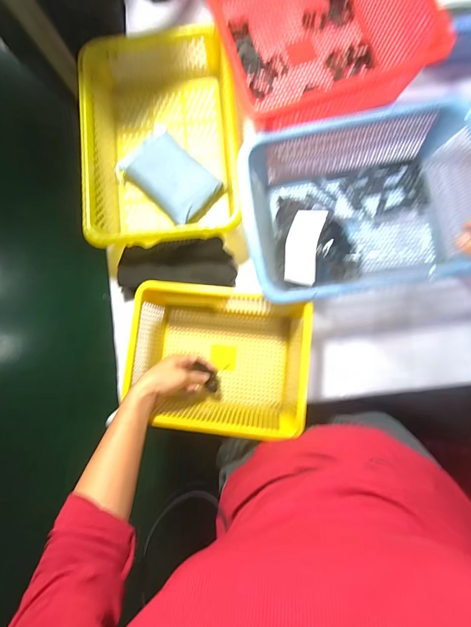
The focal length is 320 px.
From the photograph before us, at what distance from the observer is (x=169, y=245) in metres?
0.56

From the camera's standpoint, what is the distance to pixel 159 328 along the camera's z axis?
567mm

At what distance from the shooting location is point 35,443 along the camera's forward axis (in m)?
1.56

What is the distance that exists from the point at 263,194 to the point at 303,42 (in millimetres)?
322

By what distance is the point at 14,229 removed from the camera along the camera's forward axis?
1.57 m

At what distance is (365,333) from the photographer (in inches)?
21.39

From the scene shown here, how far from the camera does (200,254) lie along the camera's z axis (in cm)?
55.6

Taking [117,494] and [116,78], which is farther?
[116,78]

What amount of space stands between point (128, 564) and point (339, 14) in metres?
0.94

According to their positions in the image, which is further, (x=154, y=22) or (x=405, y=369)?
(x=154, y=22)

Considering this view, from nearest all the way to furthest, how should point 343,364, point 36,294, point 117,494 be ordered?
1. point 117,494
2. point 343,364
3. point 36,294

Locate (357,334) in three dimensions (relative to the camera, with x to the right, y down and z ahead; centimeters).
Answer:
(20.7, 3.6, 54.3)

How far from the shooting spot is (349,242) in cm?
55.0

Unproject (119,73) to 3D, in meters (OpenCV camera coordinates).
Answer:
(-0.218, -0.451, 0.602)

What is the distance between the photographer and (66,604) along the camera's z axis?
0.852 ft

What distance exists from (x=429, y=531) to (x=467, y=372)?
1.041ft

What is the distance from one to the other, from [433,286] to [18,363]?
168.5cm

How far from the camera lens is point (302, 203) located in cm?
55.8

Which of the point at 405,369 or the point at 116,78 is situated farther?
the point at 116,78

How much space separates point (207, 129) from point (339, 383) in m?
0.53

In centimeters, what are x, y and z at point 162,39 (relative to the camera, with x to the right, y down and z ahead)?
(-12.9, -48.7, 57.0)

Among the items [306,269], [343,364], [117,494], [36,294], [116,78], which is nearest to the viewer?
[117,494]

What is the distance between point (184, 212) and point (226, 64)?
9.45 inches
